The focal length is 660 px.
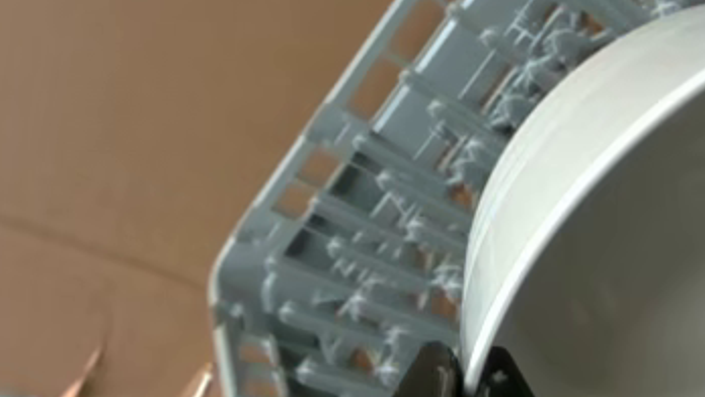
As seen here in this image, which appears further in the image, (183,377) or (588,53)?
(183,377)

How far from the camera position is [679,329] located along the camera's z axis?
12.4 cm

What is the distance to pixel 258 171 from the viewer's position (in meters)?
0.61

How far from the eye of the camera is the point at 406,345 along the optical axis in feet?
1.39

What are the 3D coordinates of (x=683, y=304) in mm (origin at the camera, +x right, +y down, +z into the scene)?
(65, 21, 123)

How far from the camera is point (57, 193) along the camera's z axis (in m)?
0.56

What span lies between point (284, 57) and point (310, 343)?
0.24 meters

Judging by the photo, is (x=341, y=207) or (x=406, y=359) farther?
(x=341, y=207)

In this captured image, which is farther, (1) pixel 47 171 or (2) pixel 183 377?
(2) pixel 183 377

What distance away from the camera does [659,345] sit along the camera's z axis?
0.407 ft

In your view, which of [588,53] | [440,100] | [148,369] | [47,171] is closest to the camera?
[588,53]

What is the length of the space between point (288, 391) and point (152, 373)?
0.842ft

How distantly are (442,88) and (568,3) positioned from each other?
10.8 cm

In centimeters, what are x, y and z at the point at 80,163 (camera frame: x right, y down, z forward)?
(-21.1, -3.0, 56.1)

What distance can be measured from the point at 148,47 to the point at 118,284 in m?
0.21

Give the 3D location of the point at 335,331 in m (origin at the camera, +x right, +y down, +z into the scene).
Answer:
(-0.010, 0.091, 0.471)

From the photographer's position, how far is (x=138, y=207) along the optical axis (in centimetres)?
59.1

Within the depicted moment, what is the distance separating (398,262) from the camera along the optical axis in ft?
1.51

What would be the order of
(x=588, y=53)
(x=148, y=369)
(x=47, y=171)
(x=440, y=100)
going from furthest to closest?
(x=148, y=369), (x=47, y=171), (x=440, y=100), (x=588, y=53)

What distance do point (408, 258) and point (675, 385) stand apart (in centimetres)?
33.4

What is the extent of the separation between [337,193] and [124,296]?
232 mm

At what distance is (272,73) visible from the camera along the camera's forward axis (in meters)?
0.58

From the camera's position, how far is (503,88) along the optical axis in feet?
1.48
